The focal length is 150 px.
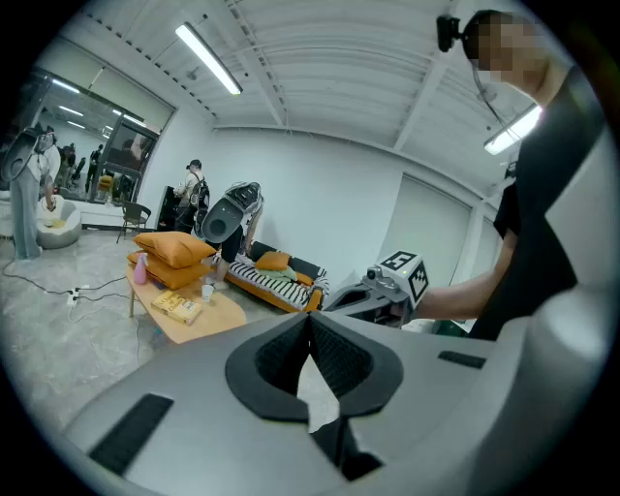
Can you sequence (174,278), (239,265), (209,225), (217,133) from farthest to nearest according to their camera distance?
(217,133)
(239,265)
(209,225)
(174,278)

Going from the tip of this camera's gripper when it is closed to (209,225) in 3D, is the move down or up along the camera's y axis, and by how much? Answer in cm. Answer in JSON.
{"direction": "up", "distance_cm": 25.1}

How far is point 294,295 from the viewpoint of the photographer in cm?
155.9

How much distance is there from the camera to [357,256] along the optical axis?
2.05 metres

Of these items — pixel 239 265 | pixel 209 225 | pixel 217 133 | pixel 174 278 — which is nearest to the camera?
pixel 174 278

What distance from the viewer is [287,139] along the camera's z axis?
85.28 inches

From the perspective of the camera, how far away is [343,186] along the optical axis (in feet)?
6.67

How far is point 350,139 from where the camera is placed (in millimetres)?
1902

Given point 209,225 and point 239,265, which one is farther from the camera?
point 239,265

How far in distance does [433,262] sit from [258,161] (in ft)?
11.08

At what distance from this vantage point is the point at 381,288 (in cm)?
22.6

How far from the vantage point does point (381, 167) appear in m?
1.90

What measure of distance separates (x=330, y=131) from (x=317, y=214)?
137.8 centimetres

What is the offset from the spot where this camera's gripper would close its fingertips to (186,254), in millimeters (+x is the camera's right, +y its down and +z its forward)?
(-753, 0, 627)

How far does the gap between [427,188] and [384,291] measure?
100.60 inches

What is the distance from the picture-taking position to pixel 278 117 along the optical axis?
6.051 feet

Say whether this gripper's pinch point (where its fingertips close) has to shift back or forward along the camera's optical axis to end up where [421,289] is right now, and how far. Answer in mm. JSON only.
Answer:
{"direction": "forward", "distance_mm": 97}

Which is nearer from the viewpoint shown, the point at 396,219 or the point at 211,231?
the point at 211,231

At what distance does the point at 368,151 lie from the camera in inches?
75.47

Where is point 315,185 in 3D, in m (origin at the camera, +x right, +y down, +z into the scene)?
(0.095, -0.910, 2.116)

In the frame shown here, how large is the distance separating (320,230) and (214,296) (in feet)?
5.27

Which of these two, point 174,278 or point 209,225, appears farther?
point 209,225

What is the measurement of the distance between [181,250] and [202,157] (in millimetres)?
3059

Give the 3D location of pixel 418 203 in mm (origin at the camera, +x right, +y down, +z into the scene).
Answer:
(1666, -638, 1892)

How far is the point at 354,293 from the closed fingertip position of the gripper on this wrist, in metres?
0.15

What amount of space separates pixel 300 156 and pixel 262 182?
2.528 ft

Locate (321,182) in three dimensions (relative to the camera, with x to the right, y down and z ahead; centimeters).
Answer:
(18.2, -95.0, 209.6)
